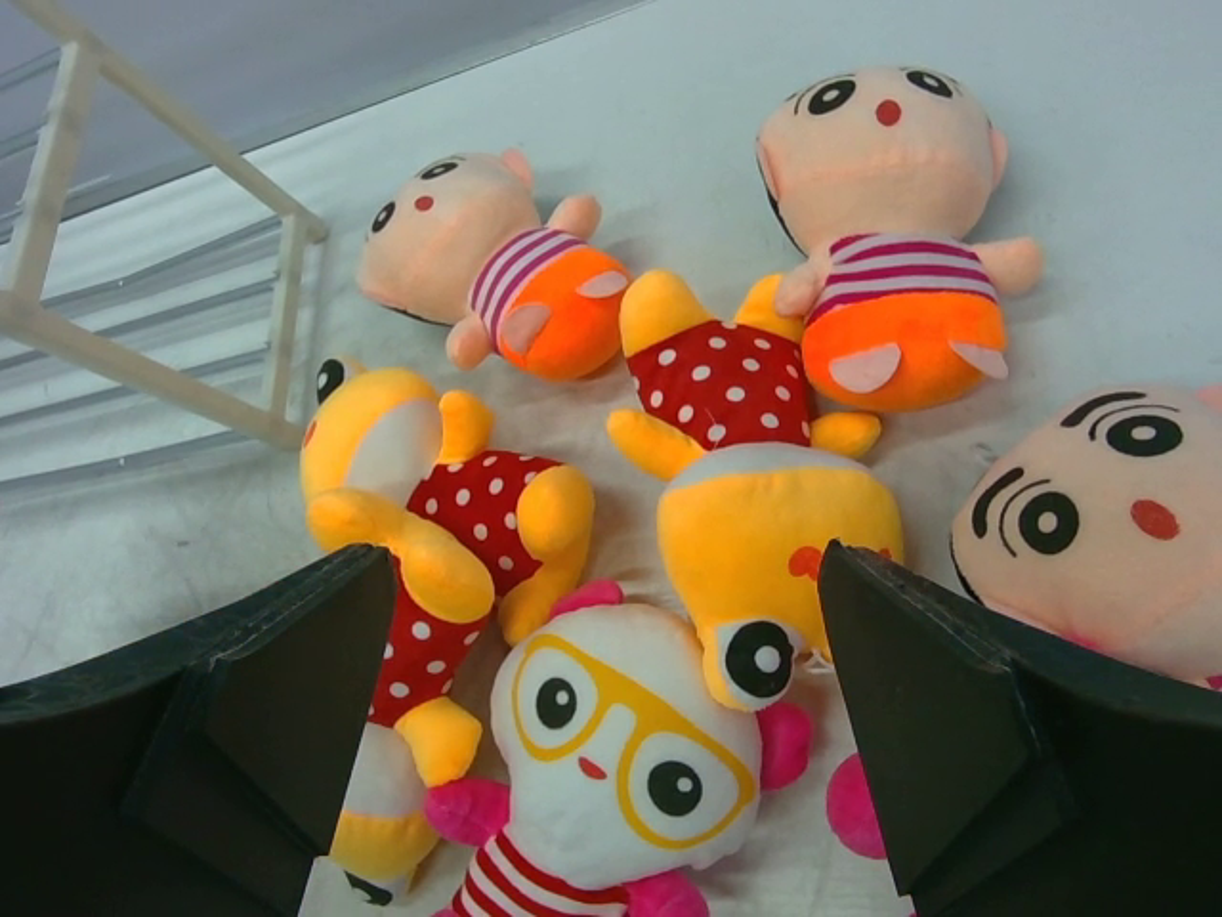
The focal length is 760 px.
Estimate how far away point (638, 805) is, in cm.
28.2
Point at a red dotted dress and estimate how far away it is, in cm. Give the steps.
Location: (722, 381)
Edge pixels: (637, 387), (803, 381)
Size in pixels = √((803 - 637)² + (387 - 381)²) = 166 px
Physical size ≈ 7.9 cm
Distance from the camera = focal length × physical size / size in pixels = 760 × 7.9 / 166 = 36.2 cm
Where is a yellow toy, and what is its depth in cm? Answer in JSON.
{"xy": [766, 486], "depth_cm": 29.2}
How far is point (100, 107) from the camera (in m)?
0.657
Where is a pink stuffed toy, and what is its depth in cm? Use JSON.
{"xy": [638, 778], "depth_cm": 28.2}
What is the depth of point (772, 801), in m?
0.340
